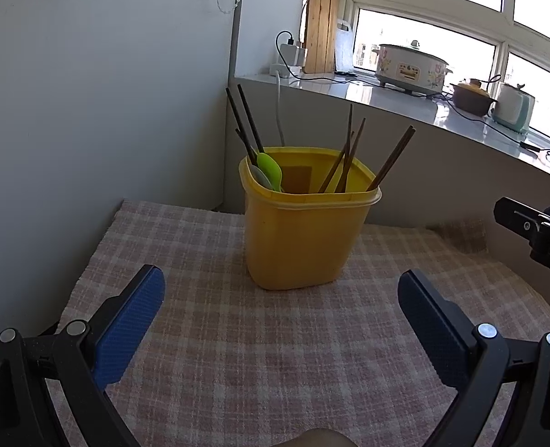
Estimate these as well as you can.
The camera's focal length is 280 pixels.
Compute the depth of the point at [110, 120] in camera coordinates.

13.4 inches

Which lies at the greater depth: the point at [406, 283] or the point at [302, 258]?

the point at [302, 258]

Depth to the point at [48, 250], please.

12.5 inches

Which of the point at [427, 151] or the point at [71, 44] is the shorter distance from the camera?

the point at [71, 44]

